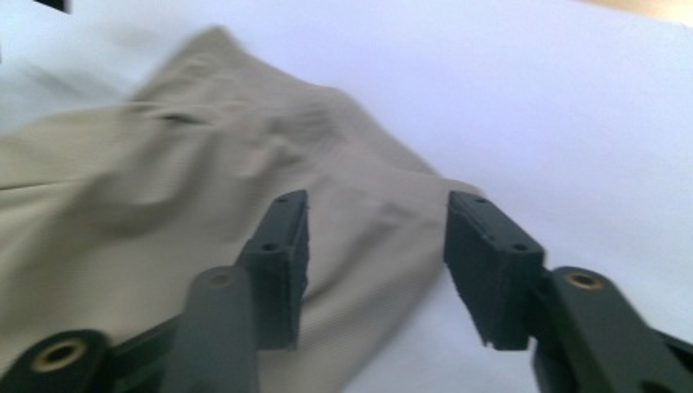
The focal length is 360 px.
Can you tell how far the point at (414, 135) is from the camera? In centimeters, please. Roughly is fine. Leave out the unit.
22

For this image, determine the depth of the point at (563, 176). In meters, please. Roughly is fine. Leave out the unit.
0.19

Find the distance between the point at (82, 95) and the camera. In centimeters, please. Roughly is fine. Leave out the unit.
27

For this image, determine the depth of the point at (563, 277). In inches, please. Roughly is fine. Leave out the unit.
3

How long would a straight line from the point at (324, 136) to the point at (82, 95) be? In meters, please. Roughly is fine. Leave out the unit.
0.20

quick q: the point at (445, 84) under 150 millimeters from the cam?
nope

